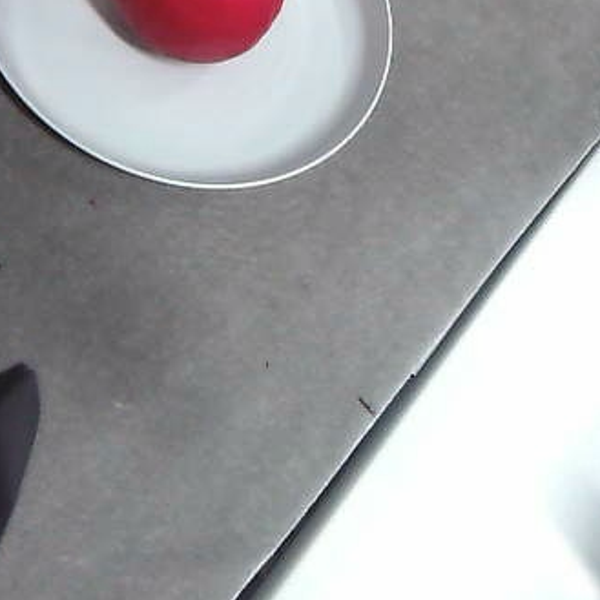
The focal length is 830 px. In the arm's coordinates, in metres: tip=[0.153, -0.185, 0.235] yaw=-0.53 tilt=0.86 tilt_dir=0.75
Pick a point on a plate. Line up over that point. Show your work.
Plate: at (250, 119)
Where the gripper would land: (165, 508)
Offset right in the picture ≈ 0.022 m
Offset up in the picture ≈ 0.162 m
Picture right, in the arm's axes = (cos(yaw), sin(yaw)) = (cos(-0.53), sin(-0.53)) = (0.863, -0.506)
Picture up, in the arm's axes = (-sin(yaw), cos(yaw)) = (0.506, 0.863)
Move = offset right × picture right + offset up × picture up = 0.022 × (0.863, -0.506) + 0.162 × (0.506, 0.863) = (0.101, 0.129) m
New position = tip + move = (0.153, -0.185) + (0.101, 0.129) = (0.254, -0.056) m
Length of the move = √(0.101² + 0.129²) = 0.164 m
Already lined up (within 0.02 m)? 0.164 ≥ 0.02, so no
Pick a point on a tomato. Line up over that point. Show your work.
Tomato: at (186, 10)
Where the gripper would land: (165, 508)
Offset right in the picture ≈ -0.016 m (measured in the arm's xy plane; from this camera angle, the point appears right of the landing spot)
Offset up in the picture ≈ 0.180 m
Picture right, in the arm's axes = (cos(yaw), sin(yaw)) = (cos(-0.53), sin(-0.53)) = (0.863, -0.506)
Picture up, in the arm's axes = (-sin(yaw), cos(yaw)) = (0.506, 0.863)
Move = offset right × picture right + offset up × picture up = -0.016 × (0.863, -0.506) + 0.180 × (0.506, 0.863) = (0.077, 0.163) m
New position = tip + move = (0.153, -0.185) + (0.077, 0.163) = (0.230, -0.022) m
Length of the move = √(0.077² + 0.163²) = 0.180 m
Already lined up (within 0.02 m)? 0.180 ≥ 0.02, so no
